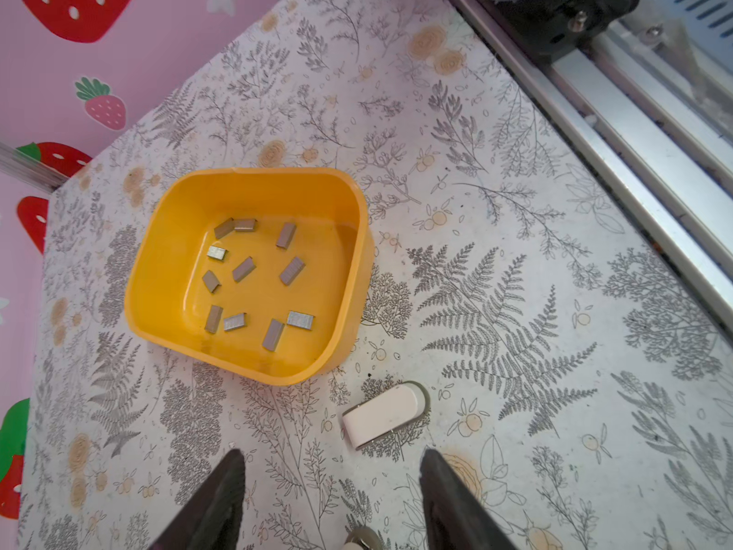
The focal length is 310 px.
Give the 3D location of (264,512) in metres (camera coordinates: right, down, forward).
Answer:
(-0.089, 0.191, 0.248)

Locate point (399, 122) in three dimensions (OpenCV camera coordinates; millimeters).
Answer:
(31, -145, 325)

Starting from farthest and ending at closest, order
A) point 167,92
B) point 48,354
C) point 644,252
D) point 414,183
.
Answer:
1. point 167,92
2. point 48,354
3. point 414,183
4. point 644,252

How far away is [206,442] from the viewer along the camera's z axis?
28.4cm

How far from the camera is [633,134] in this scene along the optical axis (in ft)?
0.834

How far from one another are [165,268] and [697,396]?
43.9 centimetres

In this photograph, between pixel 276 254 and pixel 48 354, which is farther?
pixel 48 354

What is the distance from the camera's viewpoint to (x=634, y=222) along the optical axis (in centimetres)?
24.1

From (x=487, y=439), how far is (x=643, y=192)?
19.6cm

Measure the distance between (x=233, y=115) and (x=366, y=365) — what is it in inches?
14.58

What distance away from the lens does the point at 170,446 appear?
295mm

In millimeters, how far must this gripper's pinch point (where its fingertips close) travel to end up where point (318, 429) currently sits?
182

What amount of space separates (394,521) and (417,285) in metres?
0.168

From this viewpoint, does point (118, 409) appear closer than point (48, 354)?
Yes

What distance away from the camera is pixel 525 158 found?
0.900 ft

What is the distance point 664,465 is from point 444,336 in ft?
0.452

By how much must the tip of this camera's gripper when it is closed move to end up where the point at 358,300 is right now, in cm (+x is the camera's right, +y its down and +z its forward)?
(0.3, -3.6, 14.6)

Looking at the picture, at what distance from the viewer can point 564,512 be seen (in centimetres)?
19.8

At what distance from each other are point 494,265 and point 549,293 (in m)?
0.041

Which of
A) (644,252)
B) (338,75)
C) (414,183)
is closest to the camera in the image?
(644,252)

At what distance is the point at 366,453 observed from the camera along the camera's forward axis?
240 millimetres

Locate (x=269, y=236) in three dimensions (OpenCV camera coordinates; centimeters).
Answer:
(-10.8, -3.9, 33.0)

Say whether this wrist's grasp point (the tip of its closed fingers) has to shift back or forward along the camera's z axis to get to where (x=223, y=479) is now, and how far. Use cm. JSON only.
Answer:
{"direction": "back", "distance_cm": 1.8}

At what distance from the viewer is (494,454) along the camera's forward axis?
21.7 centimetres

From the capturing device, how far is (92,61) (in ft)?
1.535

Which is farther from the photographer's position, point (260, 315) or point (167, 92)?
point (167, 92)

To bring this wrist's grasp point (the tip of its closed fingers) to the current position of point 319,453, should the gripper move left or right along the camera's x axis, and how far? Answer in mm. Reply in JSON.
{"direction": "left", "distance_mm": 30}
